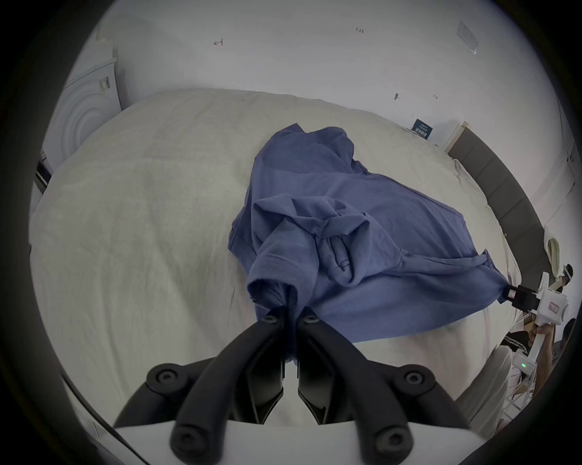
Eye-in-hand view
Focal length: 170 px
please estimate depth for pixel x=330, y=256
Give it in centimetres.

15.5 cm

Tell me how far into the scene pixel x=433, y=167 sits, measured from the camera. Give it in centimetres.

52.8 cm

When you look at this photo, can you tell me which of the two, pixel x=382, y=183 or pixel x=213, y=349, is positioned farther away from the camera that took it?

pixel x=382, y=183

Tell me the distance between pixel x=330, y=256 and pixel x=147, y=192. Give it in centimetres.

28.3 cm

